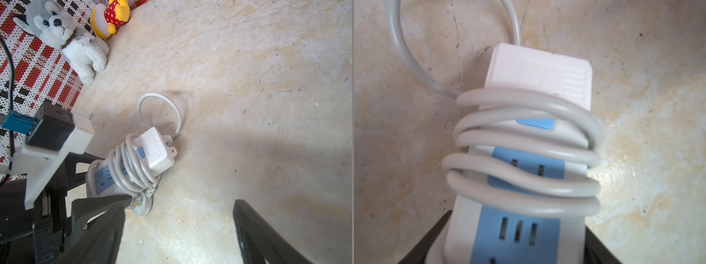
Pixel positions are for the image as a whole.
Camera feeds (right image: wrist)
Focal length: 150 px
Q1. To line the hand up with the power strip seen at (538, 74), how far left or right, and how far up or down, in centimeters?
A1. right by 1.5 centimetres, up by 7.8 centimetres

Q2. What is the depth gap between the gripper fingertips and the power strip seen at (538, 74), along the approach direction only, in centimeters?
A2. 2.0 centimetres

